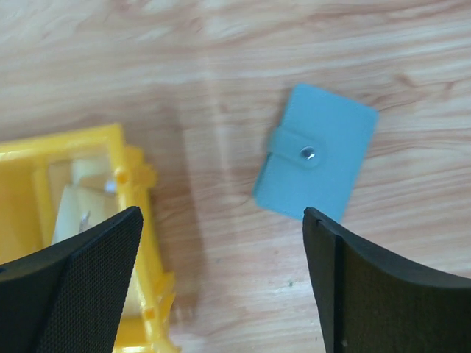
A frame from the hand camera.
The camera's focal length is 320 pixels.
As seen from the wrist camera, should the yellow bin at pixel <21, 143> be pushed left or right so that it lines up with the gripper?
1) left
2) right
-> 2) right
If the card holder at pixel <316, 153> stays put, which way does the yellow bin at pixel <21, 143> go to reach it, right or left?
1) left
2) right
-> 2) right
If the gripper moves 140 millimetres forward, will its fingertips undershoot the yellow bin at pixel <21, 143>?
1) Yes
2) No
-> 2) No
